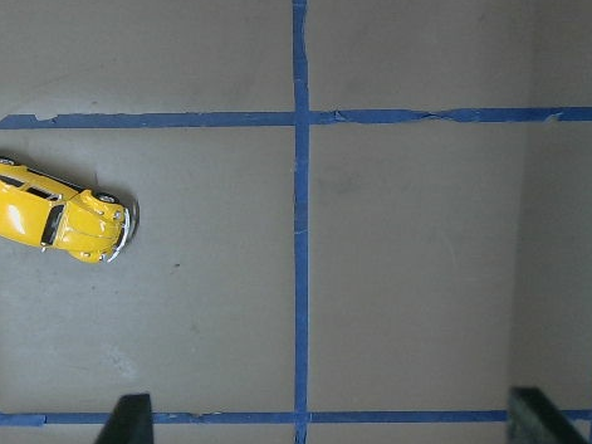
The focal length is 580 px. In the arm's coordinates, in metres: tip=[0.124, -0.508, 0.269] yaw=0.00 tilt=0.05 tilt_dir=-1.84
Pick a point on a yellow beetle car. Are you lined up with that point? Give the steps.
Yellow beetle car: pixel (30, 206)
Spot straight below the gripper: (304, 213)
Error right in the picture ≈ -0.184 m
Error up in the picture ≈ 0.016 m
Picture right, in the arm's axes = (cos(yaw), sin(yaw)) = (cos(0.00), sin(0.00)) = (1.000, 0.000)
Picture up, in the arm's axes = (-sin(yaw), cos(yaw)) = (0.000, 1.000)
Move = error right × picture right + error up × picture up = -0.184 × (1.000, 0.000) + 0.016 × (0.000, 1.000) = (-0.184, 0.016) m
New position = tip + move = (0.124, -0.508) + (-0.184, 0.016) = (-0.060, -0.492) m
Distance to move = √((-0.184)² + 0.016²) = 0.185 m
Lined up (within 0.02 m)? 0.185 ≥ 0.02, so no
